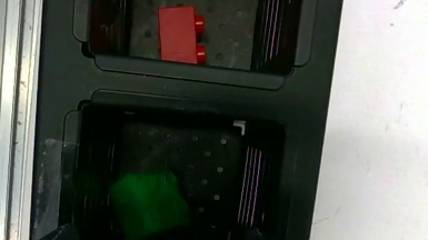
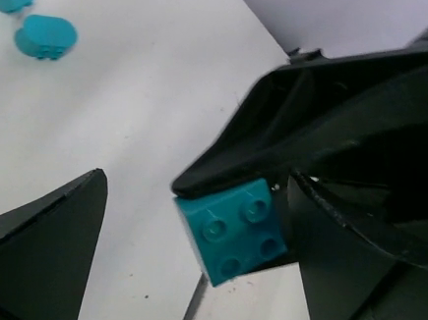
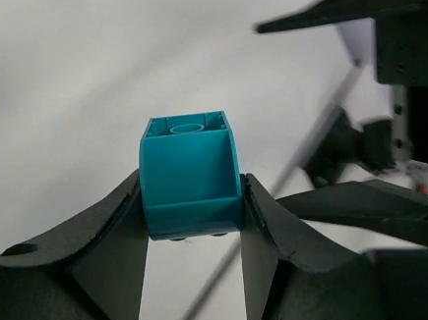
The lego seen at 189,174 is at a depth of 130 millimetres.
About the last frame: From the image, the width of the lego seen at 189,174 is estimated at 33 millimetres.
